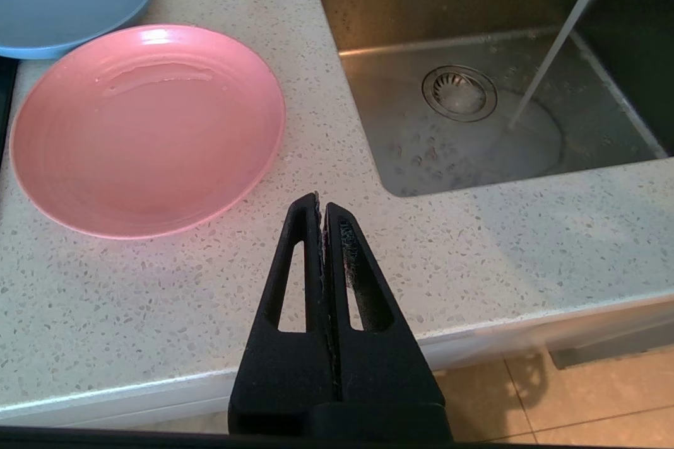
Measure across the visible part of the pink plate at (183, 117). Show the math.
Physical size ≈ 20.2 cm
Opposite edges: (18, 180), (277, 82)
Size in the image = √((277 - 18)² + (180 - 82)²) = 277 px
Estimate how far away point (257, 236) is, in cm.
28.7
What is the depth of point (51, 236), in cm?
29.1
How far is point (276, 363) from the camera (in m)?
0.08
